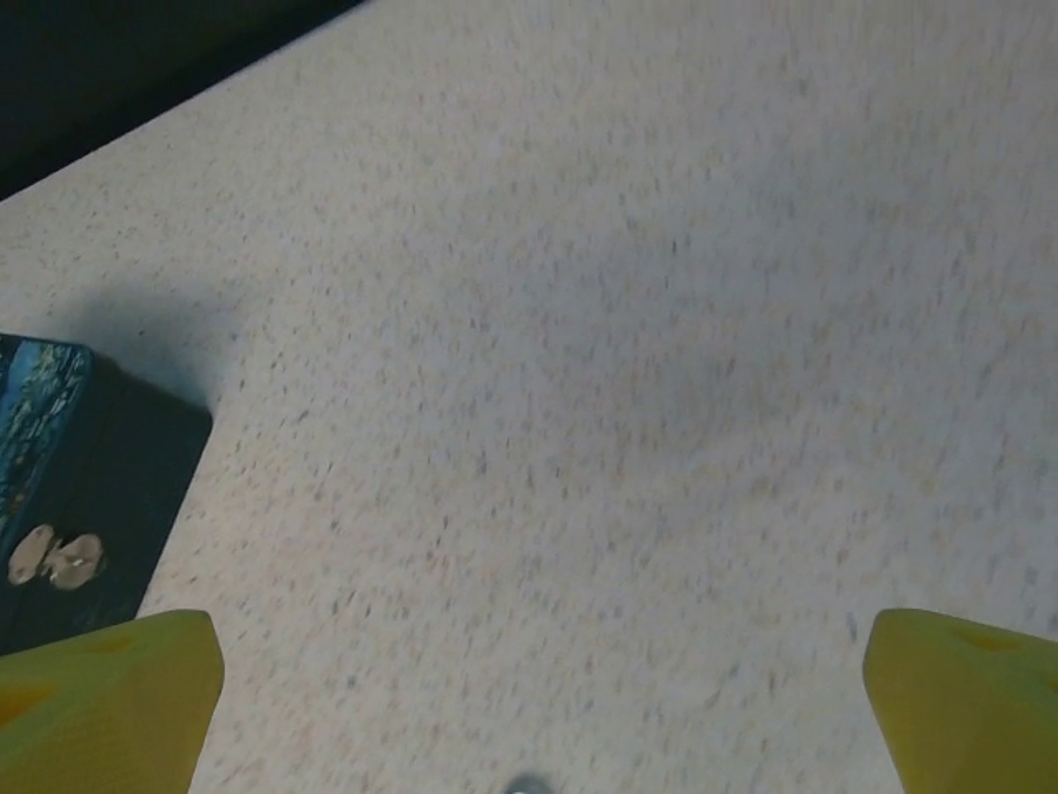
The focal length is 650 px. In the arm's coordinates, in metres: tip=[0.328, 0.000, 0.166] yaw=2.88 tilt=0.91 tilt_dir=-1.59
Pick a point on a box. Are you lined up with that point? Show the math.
Box: at (65, 480)
Where the gripper would land if lowered vertically: (670, 669)
Offset right in the picture: about -0.232 m
Offset up in the picture: about 0.071 m
Picture right, in the arm's axes = (cos(yaw), sin(yaw)) = (cos(2.88), sin(2.88)) = (-0.966, 0.259)
Picture up, in the arm's axes = (-sin(yaw), cos(yaw)) = (-0.259, -0.966)
Move = offset right * picture right + offset up * picture up = -0.232 * (-0.966, 0.259) + 0.071 * (-0.259, -0.966) = (0.206, -0.129) m
New position = tip + move = (0.328, 0.000) + (0.206, -0.129) = (0.534, -0.129) m
Distance to move = sqrt(0.206^2 + (-0.129)^2) = 0.243 m
Lined up (within 0.02 m)? 0.243 >= 0.02, so no
